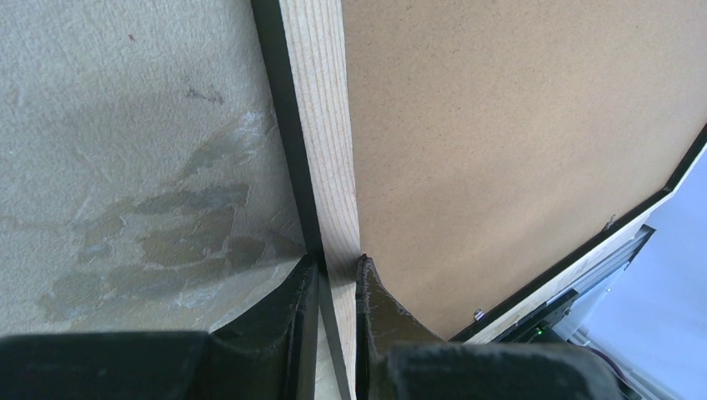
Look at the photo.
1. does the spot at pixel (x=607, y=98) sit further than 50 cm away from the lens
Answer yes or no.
no
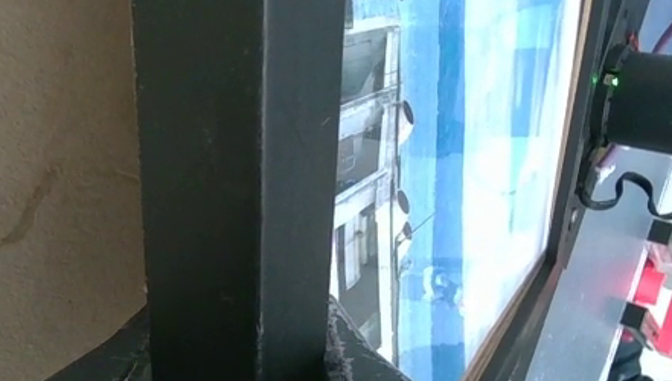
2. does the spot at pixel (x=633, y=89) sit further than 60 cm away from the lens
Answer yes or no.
no
